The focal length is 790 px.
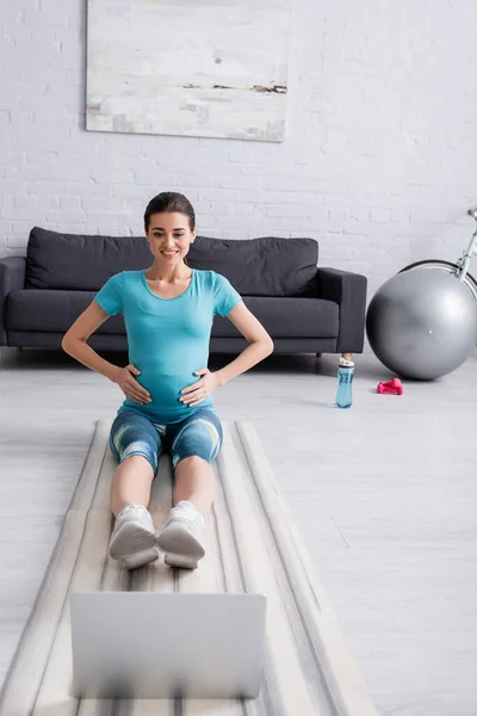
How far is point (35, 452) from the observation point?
2662 mm

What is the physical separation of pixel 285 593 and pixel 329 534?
16.4 inches

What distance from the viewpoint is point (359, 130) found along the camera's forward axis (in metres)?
4.91

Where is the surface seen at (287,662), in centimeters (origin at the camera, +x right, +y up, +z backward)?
(9, -56, -144)

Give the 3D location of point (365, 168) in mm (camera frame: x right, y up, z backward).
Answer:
(795, 1183, -4949)

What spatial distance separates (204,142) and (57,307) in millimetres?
1512

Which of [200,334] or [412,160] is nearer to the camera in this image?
[200,334]

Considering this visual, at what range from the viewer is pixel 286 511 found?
2.20 metres

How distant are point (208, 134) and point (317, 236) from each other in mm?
928

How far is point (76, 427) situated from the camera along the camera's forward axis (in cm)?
299

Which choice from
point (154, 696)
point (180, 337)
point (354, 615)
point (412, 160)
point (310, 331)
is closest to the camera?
point (154, 696)

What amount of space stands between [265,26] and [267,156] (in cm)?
75

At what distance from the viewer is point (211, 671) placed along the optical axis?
1333 mm

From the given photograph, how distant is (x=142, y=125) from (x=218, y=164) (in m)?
0.51

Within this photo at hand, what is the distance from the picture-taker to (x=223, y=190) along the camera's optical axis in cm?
488

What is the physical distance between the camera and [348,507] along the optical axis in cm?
229

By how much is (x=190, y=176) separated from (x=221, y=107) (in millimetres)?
441

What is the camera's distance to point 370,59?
4.84m

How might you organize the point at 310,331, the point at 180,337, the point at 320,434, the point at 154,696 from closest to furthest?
1. the point at 154,696
2. the point at 180,337
3. the point at 320,434
4. the point at 310,331

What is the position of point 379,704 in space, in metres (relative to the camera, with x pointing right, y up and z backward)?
(0.24, -0.59, -1.35)

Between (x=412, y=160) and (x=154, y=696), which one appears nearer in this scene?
(x=154, y=696)

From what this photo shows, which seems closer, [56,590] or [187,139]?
[56,590]

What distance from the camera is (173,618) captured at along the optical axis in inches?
51.0
